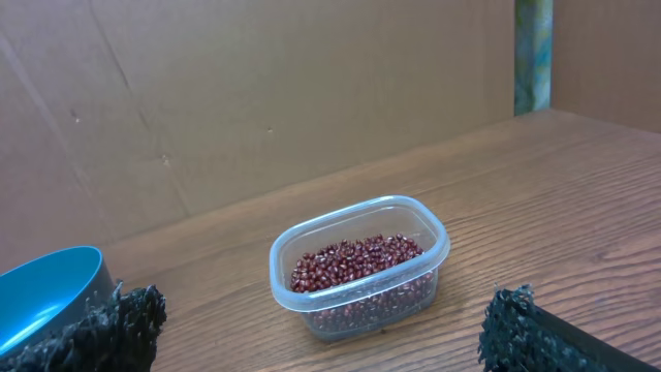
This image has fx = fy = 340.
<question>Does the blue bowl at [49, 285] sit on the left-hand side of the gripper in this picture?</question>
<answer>yep</answer>
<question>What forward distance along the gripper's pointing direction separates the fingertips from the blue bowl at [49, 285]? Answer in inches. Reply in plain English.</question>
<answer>Close to 8.7 inches.</answer>
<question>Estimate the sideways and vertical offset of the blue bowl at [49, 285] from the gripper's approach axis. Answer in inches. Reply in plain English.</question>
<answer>Move the gripper 12.5 inches to the left and 7.5 inches down.</answer>
